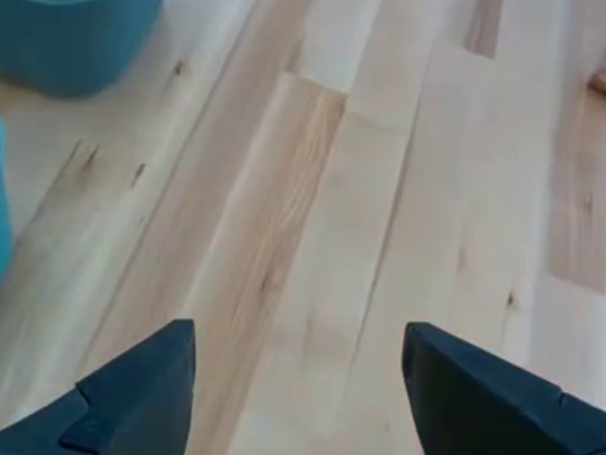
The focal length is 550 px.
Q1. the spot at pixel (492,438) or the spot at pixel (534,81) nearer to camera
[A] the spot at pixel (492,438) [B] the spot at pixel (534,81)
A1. [A]

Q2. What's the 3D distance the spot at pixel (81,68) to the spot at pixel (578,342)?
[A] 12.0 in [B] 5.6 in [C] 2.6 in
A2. [A]

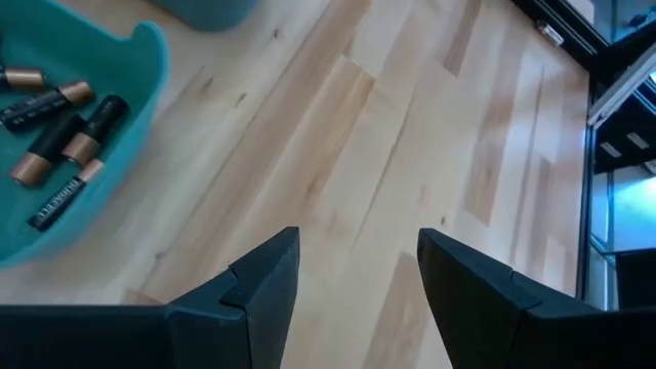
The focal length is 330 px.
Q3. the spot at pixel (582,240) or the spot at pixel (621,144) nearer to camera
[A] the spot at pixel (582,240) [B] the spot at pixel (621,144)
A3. [A]

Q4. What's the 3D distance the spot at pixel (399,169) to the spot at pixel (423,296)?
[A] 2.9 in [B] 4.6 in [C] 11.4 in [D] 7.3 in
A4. [B]

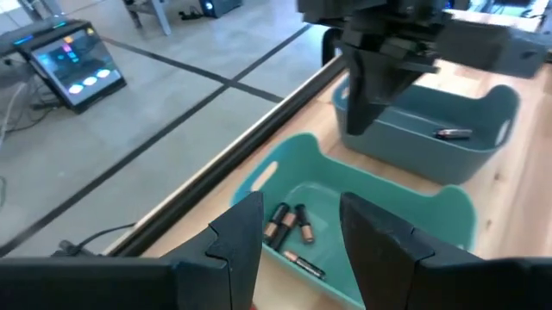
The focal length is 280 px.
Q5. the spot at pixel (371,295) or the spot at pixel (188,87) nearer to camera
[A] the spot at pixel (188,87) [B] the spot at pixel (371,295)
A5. [B]

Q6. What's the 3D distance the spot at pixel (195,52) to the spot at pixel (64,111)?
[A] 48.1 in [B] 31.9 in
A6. [A]

